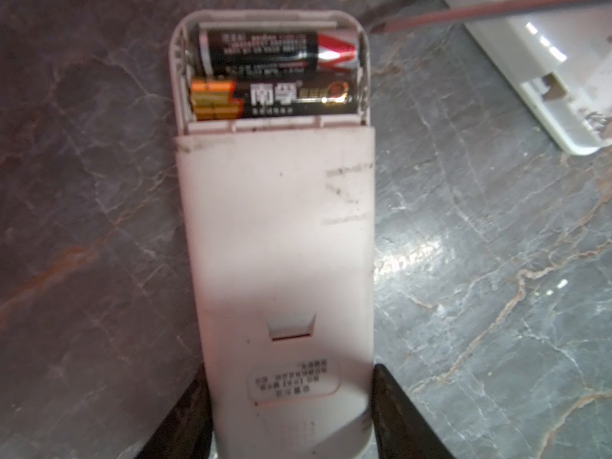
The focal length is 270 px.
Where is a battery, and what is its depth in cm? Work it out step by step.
Location: (240, 54)
Edge pixels: (199, 53), (357, 54)
Size in pixels = √((357 - 199)² + (54 - 53)²) = 158 px
True size ≈ 4.1 cm
Depth = focal length × true size / size in pixels = 270 × 4.1 / 158 = 7.0 cm
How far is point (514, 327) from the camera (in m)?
0.108
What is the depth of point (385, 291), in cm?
9.9
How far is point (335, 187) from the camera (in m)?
0.073
